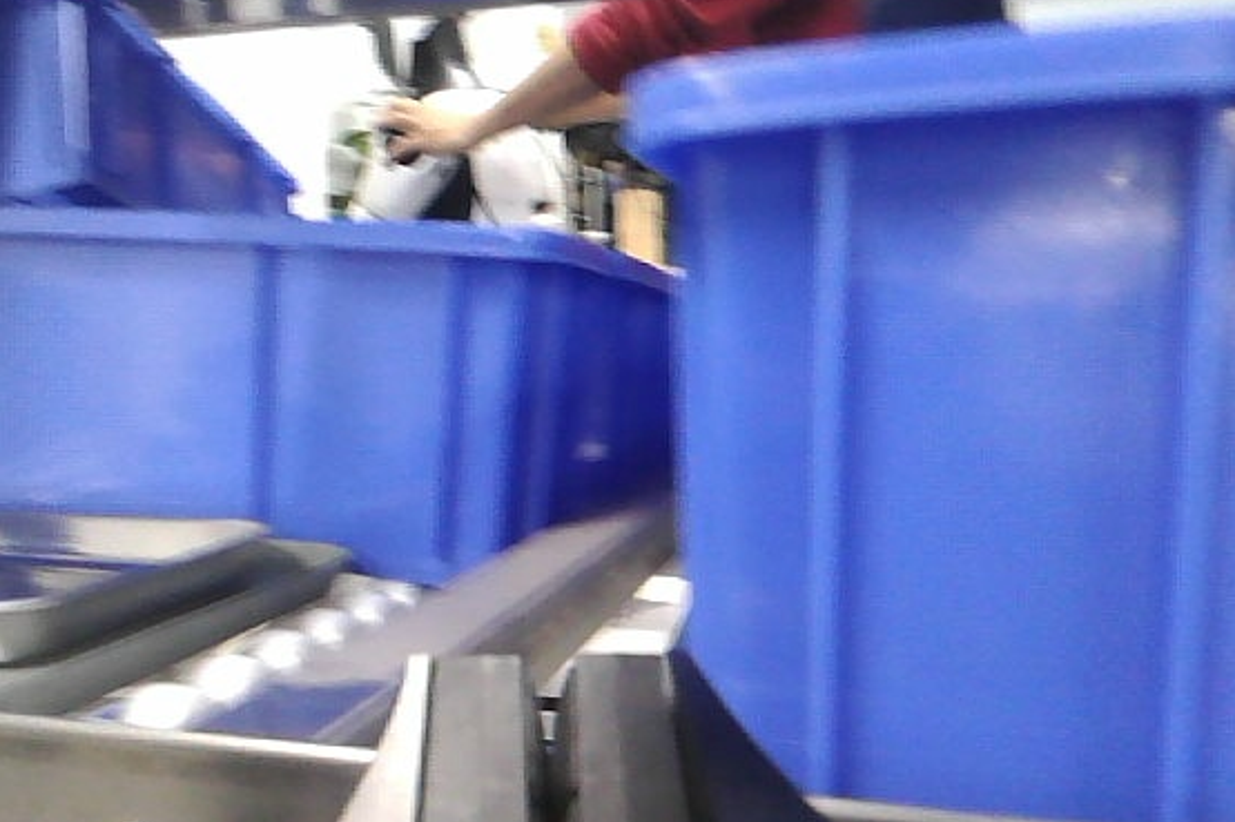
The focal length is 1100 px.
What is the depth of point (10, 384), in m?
0.57
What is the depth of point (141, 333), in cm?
55.6
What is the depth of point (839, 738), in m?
0.24
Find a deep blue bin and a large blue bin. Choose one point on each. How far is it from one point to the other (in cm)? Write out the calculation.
Deep blue bin: at (27, 92), depth ≈ 75.7 cm
Large blue bin: at (964, 241), depth ≈ 22.4 cm
Offset in the image plane ≈ 46.7 cm
Depth offset = 75.7 - 22.4 = 53.3 cm
Distance = sqrt(offset in the image plane^2 + depth offset^2) = sqrt(46.7^2 + 53.3^2) = 70.9 cm
